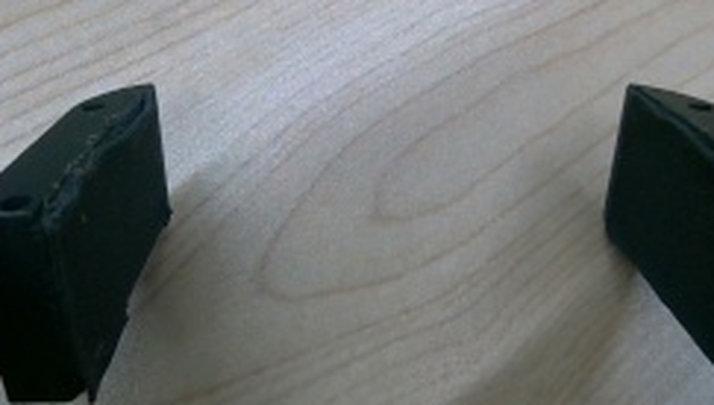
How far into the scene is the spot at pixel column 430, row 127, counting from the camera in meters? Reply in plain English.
From where the picture was taken, the spot at pixel column 430, row 127 is about 0.110 m away.

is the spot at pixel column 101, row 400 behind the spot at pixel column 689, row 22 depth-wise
no

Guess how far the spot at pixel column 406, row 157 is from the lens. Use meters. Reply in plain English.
The range from the camera to the spot at pixel column 406, row 157 is 0.109 m.

